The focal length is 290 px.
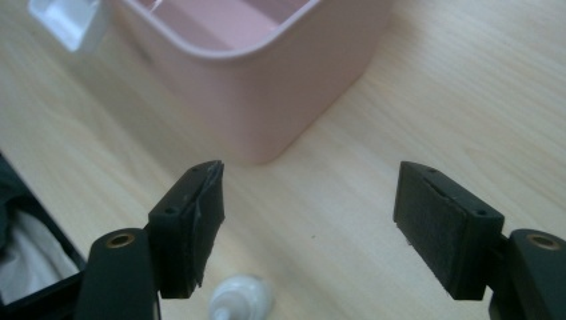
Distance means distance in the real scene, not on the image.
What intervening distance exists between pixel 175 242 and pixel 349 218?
161mm

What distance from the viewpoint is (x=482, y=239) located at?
0.07 meters

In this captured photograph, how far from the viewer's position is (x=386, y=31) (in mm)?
268

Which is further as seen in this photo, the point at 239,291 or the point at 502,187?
the point at 502,187

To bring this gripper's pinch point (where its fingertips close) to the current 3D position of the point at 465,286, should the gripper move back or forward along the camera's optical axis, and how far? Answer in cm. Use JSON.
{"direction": "back", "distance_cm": 4.2}

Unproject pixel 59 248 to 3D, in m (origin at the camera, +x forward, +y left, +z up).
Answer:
(0.294, 0.228, -0.091)

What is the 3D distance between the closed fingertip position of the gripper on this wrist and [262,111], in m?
0.06

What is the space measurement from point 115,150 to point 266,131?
13.8cm

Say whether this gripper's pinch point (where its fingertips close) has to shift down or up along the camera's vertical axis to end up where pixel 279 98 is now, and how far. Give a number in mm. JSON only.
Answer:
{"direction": "up", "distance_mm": 41}

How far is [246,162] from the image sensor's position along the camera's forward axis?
0.746 feet

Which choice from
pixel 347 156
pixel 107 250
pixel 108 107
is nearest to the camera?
pixel 107 250

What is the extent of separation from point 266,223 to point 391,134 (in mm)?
121

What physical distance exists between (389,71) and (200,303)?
0.770 feet

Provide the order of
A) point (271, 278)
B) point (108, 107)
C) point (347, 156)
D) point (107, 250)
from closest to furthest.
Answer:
point (107, 250) → point (271, 278) → point (347, 156) → point (108, 107)

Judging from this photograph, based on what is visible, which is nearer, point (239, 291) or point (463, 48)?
point (239, 291)

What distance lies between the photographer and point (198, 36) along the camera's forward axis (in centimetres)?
27.2

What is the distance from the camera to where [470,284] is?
7.0 cm

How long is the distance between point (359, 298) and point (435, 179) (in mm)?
138

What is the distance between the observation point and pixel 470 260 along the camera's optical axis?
6.9 centimetres

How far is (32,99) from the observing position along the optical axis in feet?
0.85

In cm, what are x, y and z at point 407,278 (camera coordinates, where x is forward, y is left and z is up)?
(19.3, -8.4, -7.9)

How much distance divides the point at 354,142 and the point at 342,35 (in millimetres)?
89

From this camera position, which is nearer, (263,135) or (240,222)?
(263,135)

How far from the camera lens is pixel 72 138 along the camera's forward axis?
24.3cm

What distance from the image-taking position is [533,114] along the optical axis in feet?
0.76

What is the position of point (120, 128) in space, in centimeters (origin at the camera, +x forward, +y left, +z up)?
(24.3, 13.6, 2.6)

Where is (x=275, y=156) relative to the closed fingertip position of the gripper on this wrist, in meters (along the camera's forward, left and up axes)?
(0.111, 0.014, 0.009)
